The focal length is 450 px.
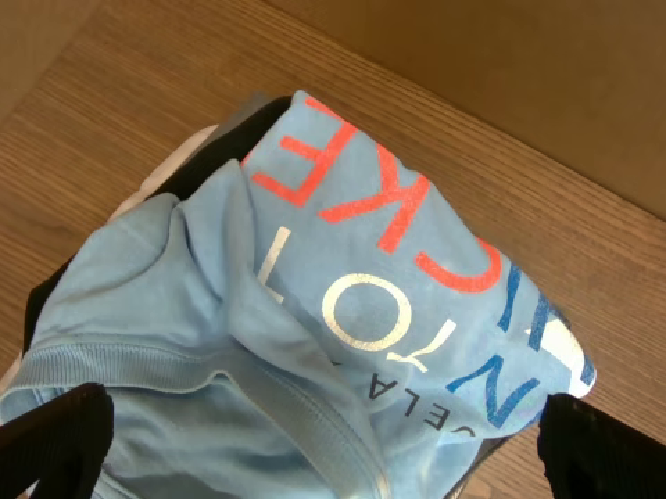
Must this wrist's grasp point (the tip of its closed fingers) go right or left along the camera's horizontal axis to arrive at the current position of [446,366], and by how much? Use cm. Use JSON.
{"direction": "right", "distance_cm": 5.5}

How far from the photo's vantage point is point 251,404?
18.4cm

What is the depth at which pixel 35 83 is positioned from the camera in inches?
14.52

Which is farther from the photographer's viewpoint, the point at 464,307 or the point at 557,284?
the point at 557,284

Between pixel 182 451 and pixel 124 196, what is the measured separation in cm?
22.9

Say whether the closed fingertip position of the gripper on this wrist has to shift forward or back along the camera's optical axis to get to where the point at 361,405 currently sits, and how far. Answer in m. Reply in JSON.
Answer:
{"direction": "forward", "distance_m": 0.091}

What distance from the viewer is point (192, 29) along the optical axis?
385 millimetres

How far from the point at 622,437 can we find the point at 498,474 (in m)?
0.295

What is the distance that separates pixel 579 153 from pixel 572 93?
6.6cm

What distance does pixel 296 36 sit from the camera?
0.389 meters

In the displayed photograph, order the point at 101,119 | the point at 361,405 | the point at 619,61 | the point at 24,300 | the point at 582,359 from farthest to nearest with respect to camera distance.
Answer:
the point at 101,119 > the point at 24,300 > the point at 619,61 > the point at 582,359 > the point at 361,405

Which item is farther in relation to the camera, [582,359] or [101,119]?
[101,119]

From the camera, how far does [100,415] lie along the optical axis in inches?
3.59

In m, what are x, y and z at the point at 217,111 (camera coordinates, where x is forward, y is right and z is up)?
(0.371, -0.096, 0.114)

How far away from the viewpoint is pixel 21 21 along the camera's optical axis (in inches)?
14.95

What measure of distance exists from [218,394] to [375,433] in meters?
0.073

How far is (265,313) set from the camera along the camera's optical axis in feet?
0.634

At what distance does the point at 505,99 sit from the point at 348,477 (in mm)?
293

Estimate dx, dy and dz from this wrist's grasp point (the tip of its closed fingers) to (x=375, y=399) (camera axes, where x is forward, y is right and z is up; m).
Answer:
(0.109, 0.021, -0.034)

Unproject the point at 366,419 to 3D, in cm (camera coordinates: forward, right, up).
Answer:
(18.6, 1.4, -7.0)

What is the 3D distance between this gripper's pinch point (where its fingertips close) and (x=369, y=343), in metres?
0.104

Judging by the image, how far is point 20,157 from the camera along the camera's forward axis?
1.166 ft

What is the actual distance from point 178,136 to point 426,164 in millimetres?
204

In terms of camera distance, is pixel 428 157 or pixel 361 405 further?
pixel 428 157

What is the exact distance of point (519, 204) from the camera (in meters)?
0.368

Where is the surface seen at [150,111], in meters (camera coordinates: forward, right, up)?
(0.369, -0.150, 0.114)

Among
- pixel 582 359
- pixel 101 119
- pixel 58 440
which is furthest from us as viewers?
pixel 101 119
